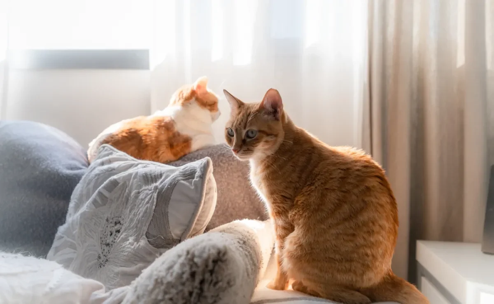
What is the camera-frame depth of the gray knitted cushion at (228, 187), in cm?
113.7
